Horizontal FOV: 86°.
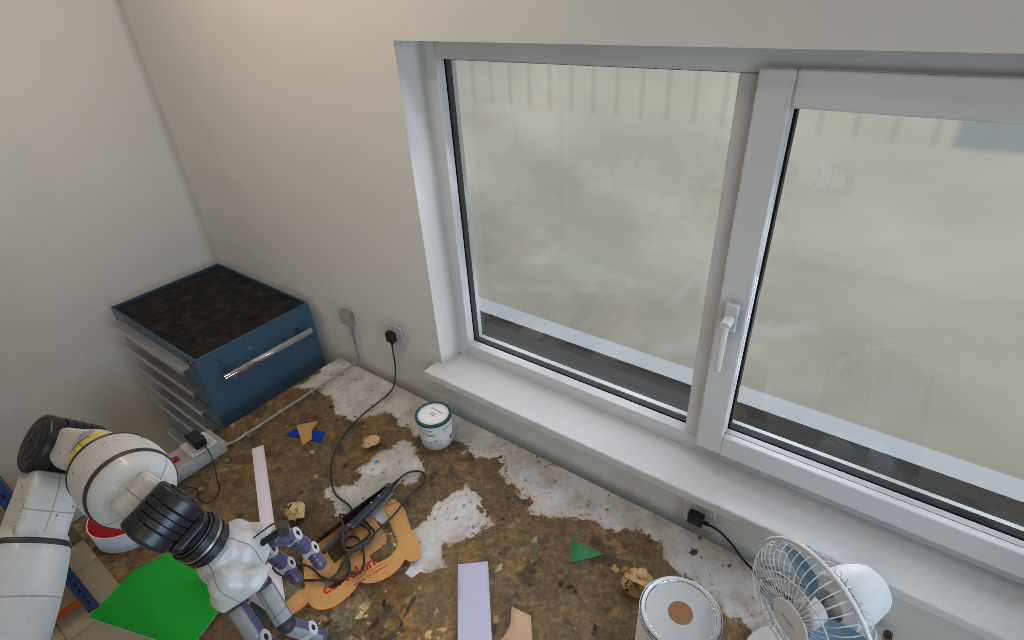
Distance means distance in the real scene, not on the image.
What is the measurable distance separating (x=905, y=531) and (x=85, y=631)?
107.25 inches

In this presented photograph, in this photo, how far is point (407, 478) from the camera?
5.407 feet

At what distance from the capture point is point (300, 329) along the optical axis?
7.052ft

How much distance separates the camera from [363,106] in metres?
1.489

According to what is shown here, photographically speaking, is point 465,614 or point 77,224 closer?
point 465,614

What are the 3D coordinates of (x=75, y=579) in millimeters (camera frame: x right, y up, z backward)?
(-1640, -975, -2068)

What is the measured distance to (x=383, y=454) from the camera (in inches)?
68.37

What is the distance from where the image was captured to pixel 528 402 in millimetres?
1652

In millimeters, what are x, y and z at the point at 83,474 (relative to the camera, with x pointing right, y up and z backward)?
(-717, -258, -921)

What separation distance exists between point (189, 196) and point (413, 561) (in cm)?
192.1

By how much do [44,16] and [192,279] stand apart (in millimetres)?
1029

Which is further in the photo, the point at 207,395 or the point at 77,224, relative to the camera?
the point at 77,224

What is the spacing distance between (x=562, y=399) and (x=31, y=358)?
2051 mm

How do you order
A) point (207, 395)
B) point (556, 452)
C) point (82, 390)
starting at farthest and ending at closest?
point (82, 390), point (207, 395), point (556, 452)

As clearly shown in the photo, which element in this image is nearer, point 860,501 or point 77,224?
point 860,501

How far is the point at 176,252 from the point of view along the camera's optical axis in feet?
7.975

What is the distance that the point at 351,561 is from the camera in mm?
1415

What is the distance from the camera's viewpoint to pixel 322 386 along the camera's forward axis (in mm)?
2047

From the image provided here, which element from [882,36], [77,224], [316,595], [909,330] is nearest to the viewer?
[882,36]

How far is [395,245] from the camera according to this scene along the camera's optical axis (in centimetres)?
168.9

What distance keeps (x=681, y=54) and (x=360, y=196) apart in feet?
3.358

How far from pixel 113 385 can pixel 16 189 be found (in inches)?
33.94

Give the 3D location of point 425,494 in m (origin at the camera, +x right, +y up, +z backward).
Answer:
(-0.250, -0.505, -1.593)
